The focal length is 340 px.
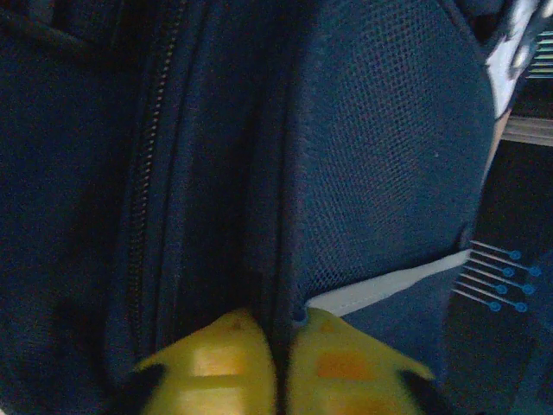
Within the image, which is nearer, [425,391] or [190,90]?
[425,391]

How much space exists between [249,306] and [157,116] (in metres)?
0.056

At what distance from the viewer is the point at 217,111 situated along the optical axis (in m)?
0.091

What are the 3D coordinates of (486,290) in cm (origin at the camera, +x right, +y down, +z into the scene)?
(43.1, 17.0, 68.1)

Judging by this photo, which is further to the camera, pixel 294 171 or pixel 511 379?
pixel 511 379

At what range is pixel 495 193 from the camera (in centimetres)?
71.3

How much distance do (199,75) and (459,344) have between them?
78.8cm

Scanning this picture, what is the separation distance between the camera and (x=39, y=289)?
117 millimetres

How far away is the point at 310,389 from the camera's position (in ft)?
0.202

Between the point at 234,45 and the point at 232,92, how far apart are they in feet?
0.038

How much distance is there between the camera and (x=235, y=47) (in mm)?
88

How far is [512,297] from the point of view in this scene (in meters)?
0.654

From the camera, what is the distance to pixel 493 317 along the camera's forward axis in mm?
664

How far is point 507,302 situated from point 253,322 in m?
0.753

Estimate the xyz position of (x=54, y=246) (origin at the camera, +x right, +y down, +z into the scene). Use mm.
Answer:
(-78, 14, 117)

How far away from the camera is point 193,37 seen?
3.33 inches

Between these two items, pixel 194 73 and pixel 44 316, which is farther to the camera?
pixel 44 316

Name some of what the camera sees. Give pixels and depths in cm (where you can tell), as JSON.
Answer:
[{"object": "zipper track", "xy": [143, 199], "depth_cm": 9.3}, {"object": "bag", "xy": [389, 130]}, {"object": "white trim strip", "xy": [389, 281]}]
